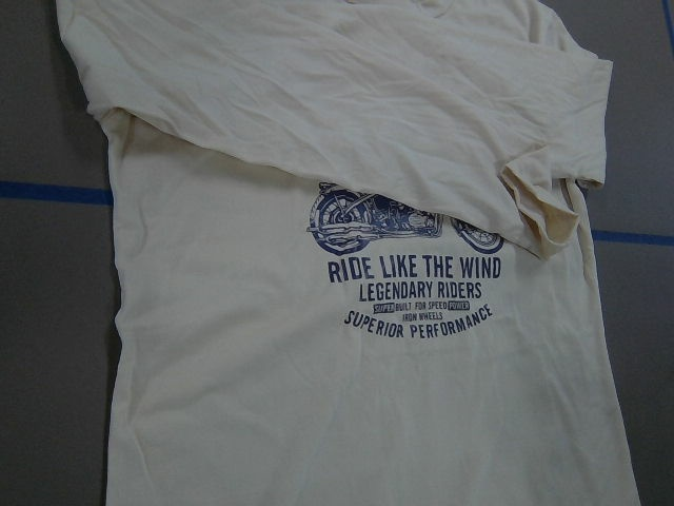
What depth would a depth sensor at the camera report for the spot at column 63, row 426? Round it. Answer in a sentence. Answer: In this image, the depth of the spot at column 63, row 426 is roughly 11 inches.
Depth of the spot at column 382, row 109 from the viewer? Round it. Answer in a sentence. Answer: Along the camera's viewing axis, the spot at column 382, row 109 is 16 inches out.
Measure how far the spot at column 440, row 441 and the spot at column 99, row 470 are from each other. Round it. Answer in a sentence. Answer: The distance of the spot at column 440, row 441 from the spot at column 99, row 470 is about 9 inches.
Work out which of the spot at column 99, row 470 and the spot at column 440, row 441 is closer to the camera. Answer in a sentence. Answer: Of the spot at column 99, row 470 and the spot at column 440, row 441, the lower depth value goes to the spot at column 99, row 470.
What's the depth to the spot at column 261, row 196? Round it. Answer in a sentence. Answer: From the lens, the spot at column 261, row 196 is about 13 inches away.
